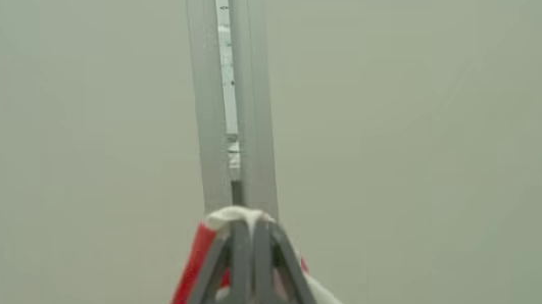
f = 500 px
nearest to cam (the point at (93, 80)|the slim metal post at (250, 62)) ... the point at (93, 80)
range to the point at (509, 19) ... 68.7cm
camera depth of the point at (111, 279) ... 48.0cm
